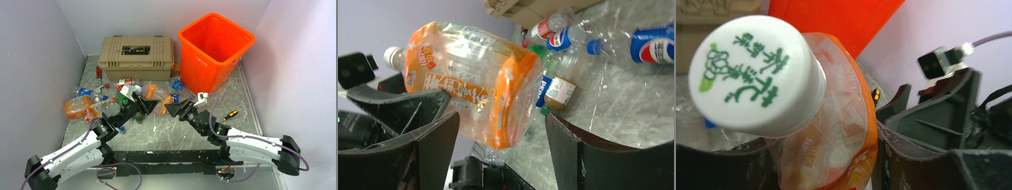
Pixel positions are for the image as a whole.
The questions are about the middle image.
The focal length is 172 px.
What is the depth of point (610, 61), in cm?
33.9
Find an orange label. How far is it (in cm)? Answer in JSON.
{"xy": [472, 79], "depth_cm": 16.4}
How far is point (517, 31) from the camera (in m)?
0.769
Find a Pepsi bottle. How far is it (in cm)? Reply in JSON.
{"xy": [653, 43], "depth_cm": 23.0}
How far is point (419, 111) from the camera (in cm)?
18.1
